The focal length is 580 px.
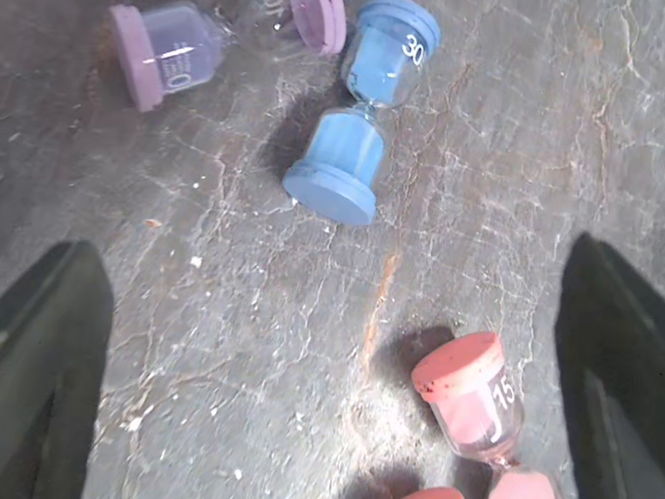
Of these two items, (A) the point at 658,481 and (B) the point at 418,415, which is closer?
(A) the point at 658,481

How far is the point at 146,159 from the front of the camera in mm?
278

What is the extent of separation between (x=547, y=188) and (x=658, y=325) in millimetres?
288

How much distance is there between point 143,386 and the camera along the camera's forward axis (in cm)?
26.0

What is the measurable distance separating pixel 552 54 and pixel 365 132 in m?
0.162

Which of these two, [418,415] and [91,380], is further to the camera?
[418,415]

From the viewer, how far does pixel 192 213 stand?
28.2 cm

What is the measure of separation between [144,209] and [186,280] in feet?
0.122

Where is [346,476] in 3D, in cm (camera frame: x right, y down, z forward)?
(0.6, 8.9, 27.9)

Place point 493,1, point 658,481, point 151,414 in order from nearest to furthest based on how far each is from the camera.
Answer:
point 658,481
point 151,414
point 493,1

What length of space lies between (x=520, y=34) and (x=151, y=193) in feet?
0.787

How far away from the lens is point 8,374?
0.073 meters

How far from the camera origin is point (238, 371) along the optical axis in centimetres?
27.4

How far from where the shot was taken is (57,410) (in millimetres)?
87

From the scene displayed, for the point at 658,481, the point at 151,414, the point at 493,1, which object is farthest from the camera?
the point at 493,1

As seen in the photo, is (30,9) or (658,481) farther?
(30,9)

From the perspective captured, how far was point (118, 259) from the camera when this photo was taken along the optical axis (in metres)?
0.268

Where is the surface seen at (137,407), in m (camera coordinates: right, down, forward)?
(-0.081, 0.058, 0.258)

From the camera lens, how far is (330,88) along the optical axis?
307 millimetres

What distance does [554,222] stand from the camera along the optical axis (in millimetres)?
347

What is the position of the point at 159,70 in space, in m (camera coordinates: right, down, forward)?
(-0.075, -0.073, 0.245)

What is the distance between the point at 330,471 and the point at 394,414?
3.8 cm
